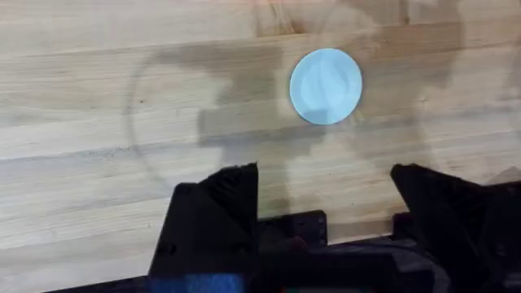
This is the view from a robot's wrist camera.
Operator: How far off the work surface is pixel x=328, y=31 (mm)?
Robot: 0
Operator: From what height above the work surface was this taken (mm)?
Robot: 456
